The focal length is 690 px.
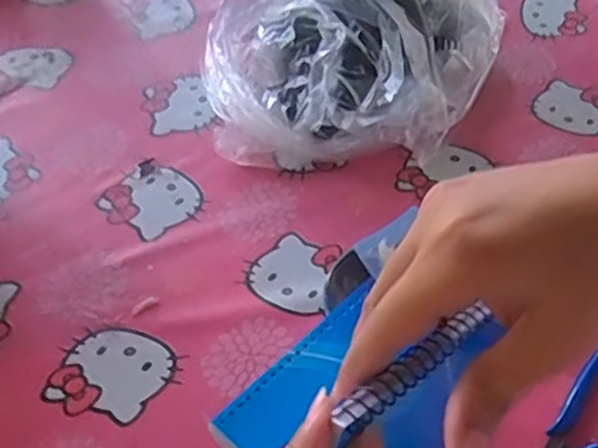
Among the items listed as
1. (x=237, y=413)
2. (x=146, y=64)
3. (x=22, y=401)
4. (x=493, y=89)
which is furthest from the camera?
(x=146, y=64)

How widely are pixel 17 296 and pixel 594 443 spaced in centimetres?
45.6

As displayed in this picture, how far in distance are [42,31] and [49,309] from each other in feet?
1.23

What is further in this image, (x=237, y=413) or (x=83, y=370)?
(x=83, y=370)

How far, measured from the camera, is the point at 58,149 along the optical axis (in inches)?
27.51

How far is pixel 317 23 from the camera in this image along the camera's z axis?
632 millimetres

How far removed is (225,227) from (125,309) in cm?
10.4

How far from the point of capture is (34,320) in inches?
22.67

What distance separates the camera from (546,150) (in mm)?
622

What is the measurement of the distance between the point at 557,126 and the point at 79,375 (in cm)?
46.7

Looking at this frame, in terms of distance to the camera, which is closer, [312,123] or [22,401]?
[22,401]

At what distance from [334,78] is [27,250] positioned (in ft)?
0.95

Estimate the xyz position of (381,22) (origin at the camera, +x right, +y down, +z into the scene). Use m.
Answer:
(0.071, -0.169, 0.586)

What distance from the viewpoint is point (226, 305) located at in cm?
55.9

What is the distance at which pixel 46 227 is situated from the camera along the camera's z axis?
63.9 cm

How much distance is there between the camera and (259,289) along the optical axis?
56.4 centimetres

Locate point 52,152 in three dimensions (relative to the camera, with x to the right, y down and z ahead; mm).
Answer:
(-218, -63, 697)

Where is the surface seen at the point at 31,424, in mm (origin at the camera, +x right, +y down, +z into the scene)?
(-181, 142, 519)

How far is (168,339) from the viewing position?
548 millimetres

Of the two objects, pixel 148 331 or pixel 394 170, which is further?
pixel 394 170

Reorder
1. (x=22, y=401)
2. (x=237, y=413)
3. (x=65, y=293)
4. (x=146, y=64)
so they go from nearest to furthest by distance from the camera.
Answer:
1. (x=237, y=413)
2. (x=22, y=401)
3. (x=65, y=293)
4. (x=146, y=64)

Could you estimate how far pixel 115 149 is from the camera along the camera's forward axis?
2.258 feet

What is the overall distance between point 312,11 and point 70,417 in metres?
0.39
